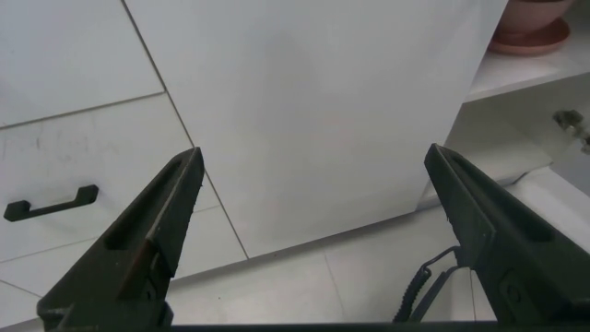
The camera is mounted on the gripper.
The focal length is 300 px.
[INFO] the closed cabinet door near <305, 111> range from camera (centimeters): 36.0
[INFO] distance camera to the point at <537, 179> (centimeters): 84.0
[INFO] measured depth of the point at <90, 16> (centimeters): 22.7
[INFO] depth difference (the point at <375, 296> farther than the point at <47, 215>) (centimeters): 29.0
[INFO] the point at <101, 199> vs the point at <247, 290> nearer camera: point at <101, 199>
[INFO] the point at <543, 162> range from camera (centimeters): 69.7
